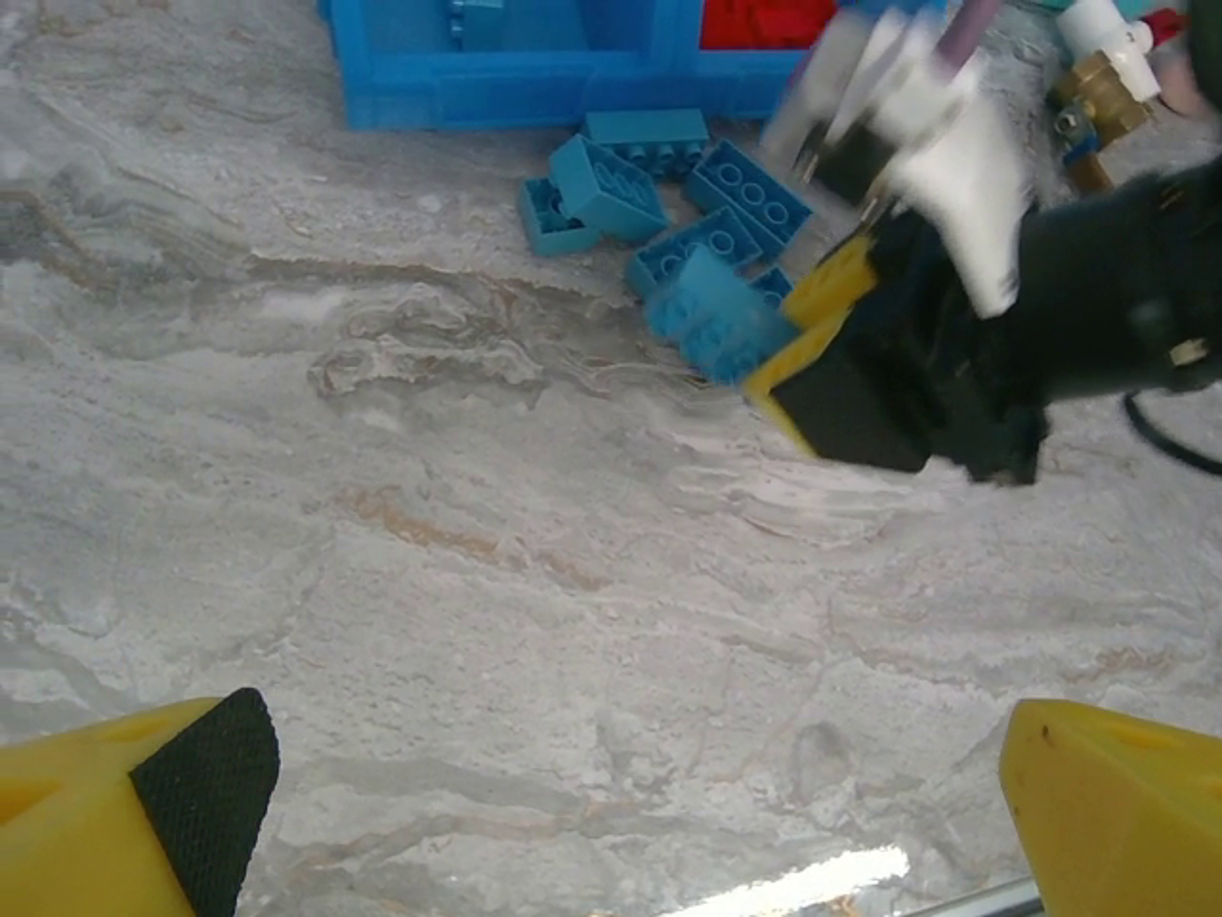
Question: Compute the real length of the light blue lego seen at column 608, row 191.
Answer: Approximately 6.6 centimetres

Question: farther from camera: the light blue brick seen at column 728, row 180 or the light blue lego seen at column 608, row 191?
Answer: The light blue brick

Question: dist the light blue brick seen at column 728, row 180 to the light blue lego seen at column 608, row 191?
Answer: Approximately 8.7 centimetres

